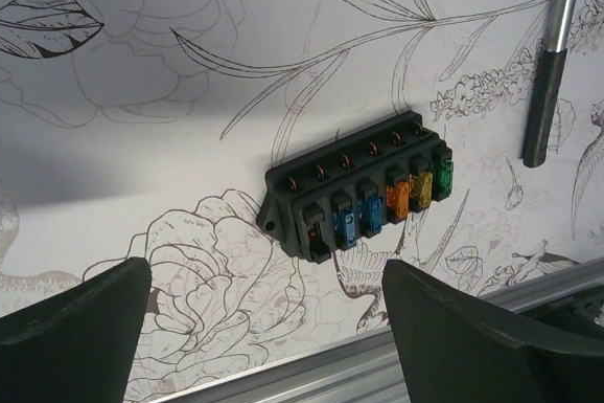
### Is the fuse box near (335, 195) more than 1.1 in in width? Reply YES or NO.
YES

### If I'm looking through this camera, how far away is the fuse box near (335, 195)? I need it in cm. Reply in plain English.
Looking through the camera, the fuse box near (335, 195) is about 19 cm away.

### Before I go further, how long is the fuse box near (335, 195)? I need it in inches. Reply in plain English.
The true length of the fuse box near (335, 195), not its pixel size, is 4 in.

